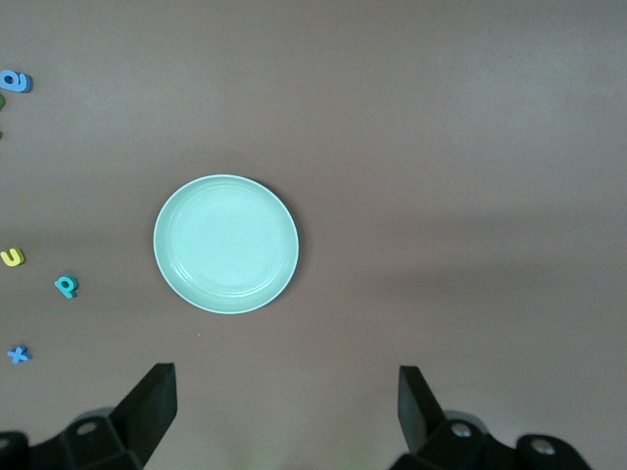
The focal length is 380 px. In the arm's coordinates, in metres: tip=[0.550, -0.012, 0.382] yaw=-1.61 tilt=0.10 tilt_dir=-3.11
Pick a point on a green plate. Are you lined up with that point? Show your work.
Green plate: pixel (226, 244)
Where the gripper would land: (303, 221)
Offset right in the image ≈ -0.109 m
Offset up in the image ≈ -0.031 m
Image right, in the arm's axes = (cos(yaw), sin(yaw)) = (cos(-1.61), sin(-1.61)) = (-0.039, -0.999)
Image up, in the arm's axes = (-sin(yaw), cos(yaw)) = (0.999, -0.039)
Move = offset right · image right + offset up · image up = -0.109 · (-0.039, -0.999) + (-0.031) · (0.999, -0.039) = (-0.027, 0.110) m
New position = tip + move = (0.550, -0.012) + (-0.027, 0.110) = (0.523, 0.098) m
Distance to move = √((-0.027)² + 0.110²) = 0.113 m
Lined up (within 0.02 m)? 0.113 ≥ 0.02, so no
